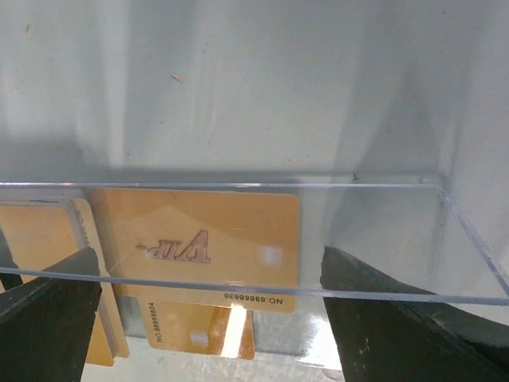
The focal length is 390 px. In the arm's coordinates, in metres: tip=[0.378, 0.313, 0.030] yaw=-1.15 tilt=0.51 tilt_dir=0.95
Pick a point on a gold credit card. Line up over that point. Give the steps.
Gold credit card: at (187, 327)
Where the gripper would land: (219, 242)
Gap right in the image ≈ -0.016 m
Gap up in the image ≈ -0.050 m
Image right, in the arm's axes = (cos(yaw), sin(yaw)) = (cos(-1.15), sin(-1.15)) = (0.408, -0.913)
Image up, in the arm's axes = (-sin(yaw), cos(yaw)) = (0.913, 0.408)
Move = gap right · image right + gap up · image up = -0.016 · (0.408, -0.913) + (-0.050) · (0.913, 0.408) = (-0.052, -0.006) m
New position = tip + move = (0.378, 0.313) + (-0.052, -0.006) = (0.326, 0.307) m
Distance to move = √((-0.052)² + (-0.006)²) = 0.052 m
Lined up already (within 0.02 m)? 0.052 ≥ 0.02, so no
